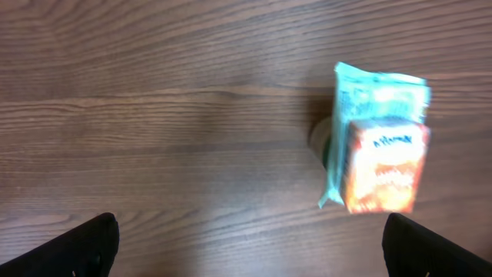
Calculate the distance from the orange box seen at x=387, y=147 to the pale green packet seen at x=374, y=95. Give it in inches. Around 1.7 in.
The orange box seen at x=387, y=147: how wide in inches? About 2.2 in, judging by the image.
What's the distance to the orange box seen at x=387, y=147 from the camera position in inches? 7.4 in from the camera.
